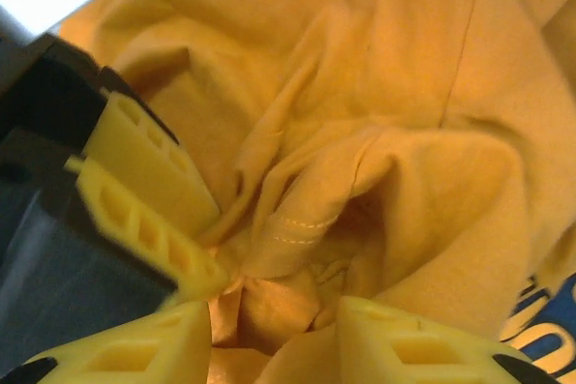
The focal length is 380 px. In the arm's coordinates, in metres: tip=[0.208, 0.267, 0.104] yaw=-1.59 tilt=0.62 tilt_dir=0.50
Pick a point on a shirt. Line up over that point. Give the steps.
Shirt: pixel (394, 58)
Spot straight below the gripper: (317, 280)
Error right in the image ≈ 0.030 m
Error up in the image ≈ 0.081 m
Image right, in the arm's axes = (cos(yaw), sin(yaw)) = (cos(-1.59), sin(-1.59)) = (-0.019, -1.000)
Image up, in the arm's axes = (-sin(yaw), cos(yaw)) = (1.000, -0.019)
Move = error right × image right + error up × image up = 0.030 × (-0.019, -1.000) + 0.081 × (1.000, -0.019) = (0.080, -0.032) m
New position = tip + move = (0.208, 0.267) + (0.080, -0.032) = (0.288, 0.235) m
Length of the move = √(0.080² + (-0.032)²) = 0.086 m
Lined up before the move (within 0.02 m)? 0.086 ≥ 0.02, so no
